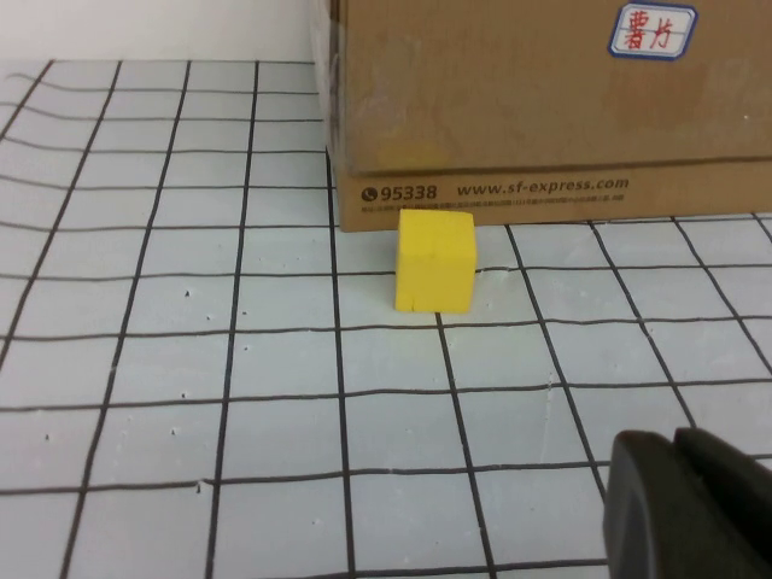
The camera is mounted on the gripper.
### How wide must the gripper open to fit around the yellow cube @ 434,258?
37 mm, roughly.

